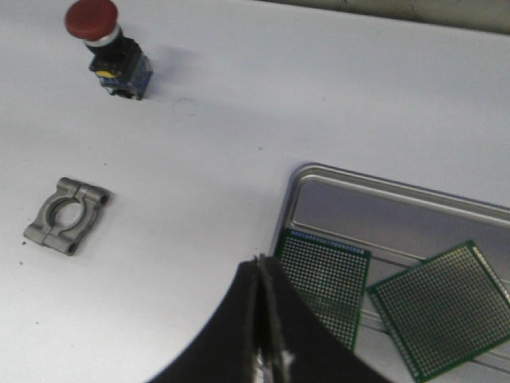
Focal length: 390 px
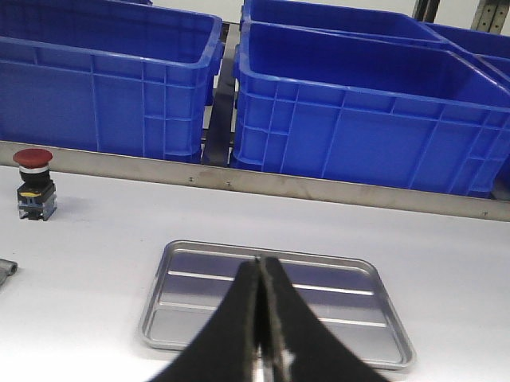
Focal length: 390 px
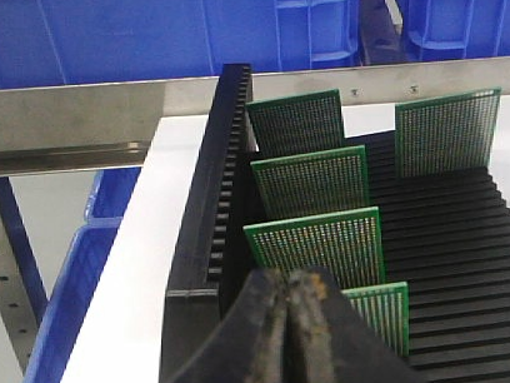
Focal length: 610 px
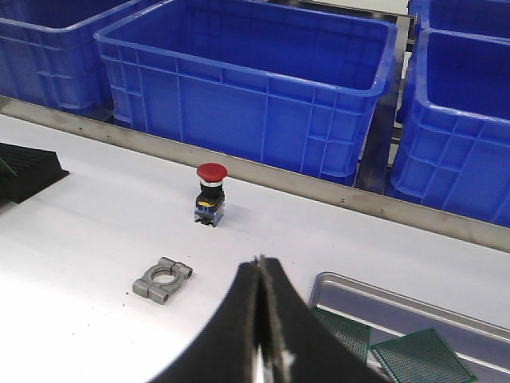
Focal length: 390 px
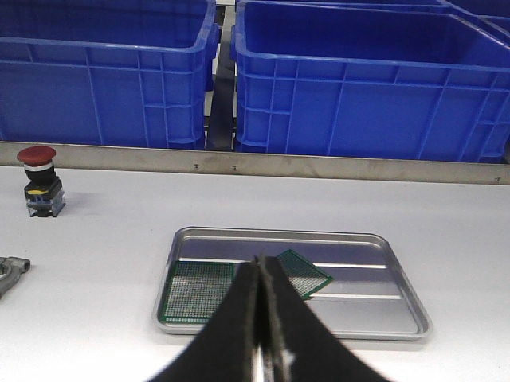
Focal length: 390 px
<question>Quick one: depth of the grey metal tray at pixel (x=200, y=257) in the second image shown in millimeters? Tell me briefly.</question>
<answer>Roughly 431mm from the viewpoint.</answer>
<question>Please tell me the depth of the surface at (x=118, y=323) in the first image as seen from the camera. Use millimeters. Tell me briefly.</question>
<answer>Close to 264mm.</answer>
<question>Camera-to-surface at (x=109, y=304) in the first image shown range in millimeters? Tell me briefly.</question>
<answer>I'd say 270mm.</answer>
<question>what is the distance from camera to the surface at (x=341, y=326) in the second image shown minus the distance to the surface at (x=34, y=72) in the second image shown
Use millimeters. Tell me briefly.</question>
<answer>Around -146mm, I think.</answer>
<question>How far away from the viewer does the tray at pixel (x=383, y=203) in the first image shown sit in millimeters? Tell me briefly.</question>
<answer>Roughly 281mm from the viewpoint.</answer>
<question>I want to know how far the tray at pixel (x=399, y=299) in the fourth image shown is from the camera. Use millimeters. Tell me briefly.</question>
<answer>I'd say 431mm.</answer>
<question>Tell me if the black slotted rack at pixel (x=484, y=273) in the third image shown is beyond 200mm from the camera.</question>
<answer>Yes</answer>
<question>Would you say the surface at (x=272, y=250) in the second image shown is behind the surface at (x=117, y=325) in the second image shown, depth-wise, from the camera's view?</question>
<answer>Yes</answer>
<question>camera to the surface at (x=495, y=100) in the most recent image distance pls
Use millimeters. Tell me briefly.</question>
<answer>Roughly 542mm from the viewpoint.</answer>
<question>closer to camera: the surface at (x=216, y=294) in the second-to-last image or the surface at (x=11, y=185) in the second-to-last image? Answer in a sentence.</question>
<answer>That would be the surface at (x=216, y=294) in the second-to-last image.</answer>
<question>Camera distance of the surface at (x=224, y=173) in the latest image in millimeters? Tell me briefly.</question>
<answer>Close to 590mm.</answer>
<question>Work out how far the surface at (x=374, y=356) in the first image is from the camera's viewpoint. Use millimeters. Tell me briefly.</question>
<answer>Depth: 241mm.</answer>
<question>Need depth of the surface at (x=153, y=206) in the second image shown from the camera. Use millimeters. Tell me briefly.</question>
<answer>I'd say 520mm.</answer>
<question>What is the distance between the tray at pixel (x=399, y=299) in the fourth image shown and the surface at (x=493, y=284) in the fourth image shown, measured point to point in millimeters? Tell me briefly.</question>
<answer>It's about 140mm.</answer>
